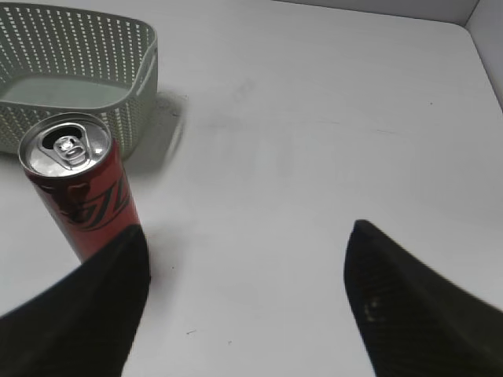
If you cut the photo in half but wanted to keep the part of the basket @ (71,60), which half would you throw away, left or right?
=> right
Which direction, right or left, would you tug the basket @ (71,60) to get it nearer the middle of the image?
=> right
